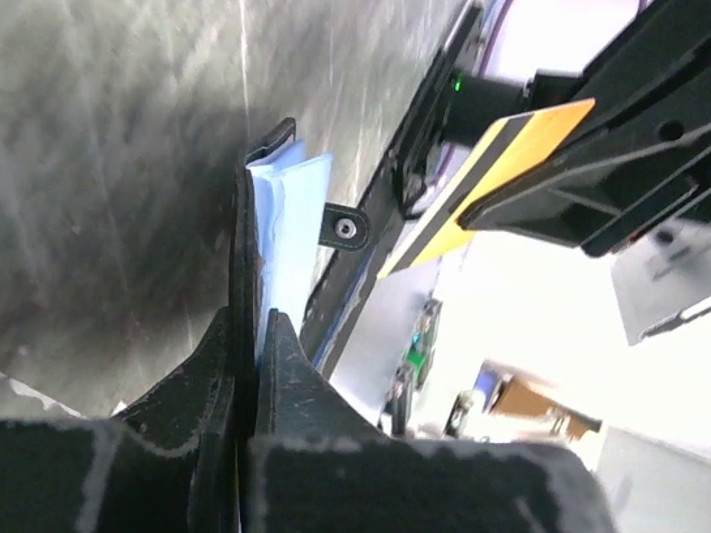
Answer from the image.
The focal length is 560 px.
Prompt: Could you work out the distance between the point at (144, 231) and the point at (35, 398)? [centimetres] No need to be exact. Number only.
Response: 6

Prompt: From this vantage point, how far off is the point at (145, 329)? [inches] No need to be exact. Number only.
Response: 8

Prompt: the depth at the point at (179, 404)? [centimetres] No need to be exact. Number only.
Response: 8

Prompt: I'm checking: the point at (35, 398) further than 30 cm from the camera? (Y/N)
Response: N

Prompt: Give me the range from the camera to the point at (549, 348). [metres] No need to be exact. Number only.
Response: 2.17

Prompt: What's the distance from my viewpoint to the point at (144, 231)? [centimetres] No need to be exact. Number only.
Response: 18

